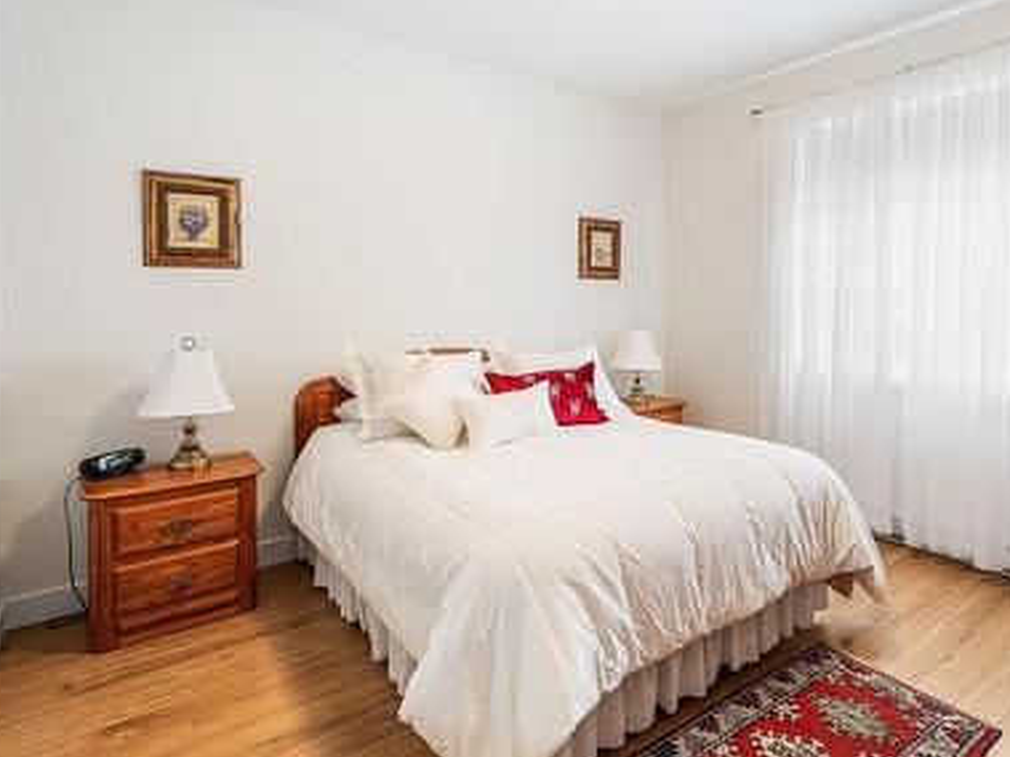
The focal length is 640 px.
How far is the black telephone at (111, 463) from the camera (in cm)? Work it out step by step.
Opposite edges: (78, 471), (145, 456)
Physical size across the line of sight ≈ 26.5 cm
Size in the image = sqrt((145 - 78)^2 + (471 - 456)^2) = 69 px
Distance from the camera = focal length * physical size / size in the image = 640 * 26.5 / 69 = 245.8 cm
